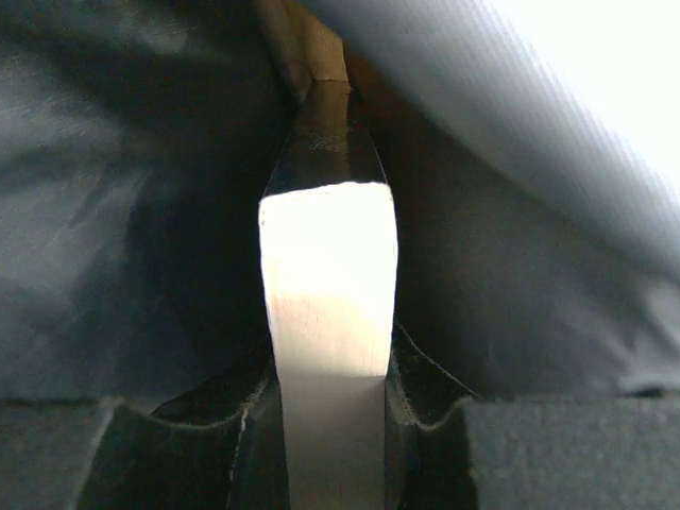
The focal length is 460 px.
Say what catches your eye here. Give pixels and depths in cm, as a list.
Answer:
- flat pale box (328,266): 8.0 cm

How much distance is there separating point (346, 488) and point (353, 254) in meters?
0.052

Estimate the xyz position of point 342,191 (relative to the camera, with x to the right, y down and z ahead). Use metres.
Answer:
(0.001, -0.010, 0.075)

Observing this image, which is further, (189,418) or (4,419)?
(189,418)

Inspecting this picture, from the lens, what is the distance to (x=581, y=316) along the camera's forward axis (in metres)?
0.083

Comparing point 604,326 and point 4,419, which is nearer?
point 4,419

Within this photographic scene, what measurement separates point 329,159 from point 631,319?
0.203ft

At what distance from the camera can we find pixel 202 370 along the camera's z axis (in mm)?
173

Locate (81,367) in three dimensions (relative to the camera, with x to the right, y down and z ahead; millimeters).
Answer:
(-81, 35, 147)

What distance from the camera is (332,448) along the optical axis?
0.302 ft

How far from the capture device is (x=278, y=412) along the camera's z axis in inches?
3.45

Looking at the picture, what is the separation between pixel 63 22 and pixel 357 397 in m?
0.123

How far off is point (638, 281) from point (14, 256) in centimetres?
15.5

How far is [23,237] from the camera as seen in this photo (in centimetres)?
13.5

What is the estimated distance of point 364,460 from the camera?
9.3 cm

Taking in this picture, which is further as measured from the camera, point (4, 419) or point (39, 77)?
point (39, 77)

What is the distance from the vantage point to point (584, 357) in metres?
0.083

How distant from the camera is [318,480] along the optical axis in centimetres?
9.5
